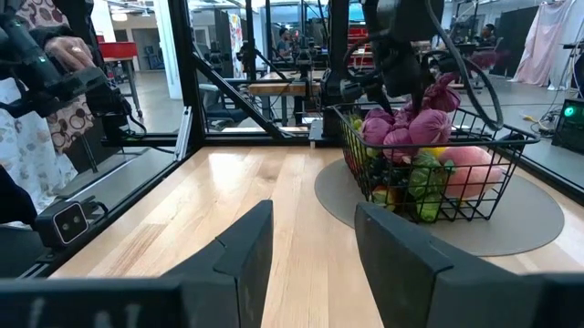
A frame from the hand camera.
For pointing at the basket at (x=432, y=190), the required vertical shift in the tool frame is down.
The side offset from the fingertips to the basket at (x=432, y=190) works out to 18.3 cm to the right.
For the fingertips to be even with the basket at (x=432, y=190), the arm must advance 27.4 cm.
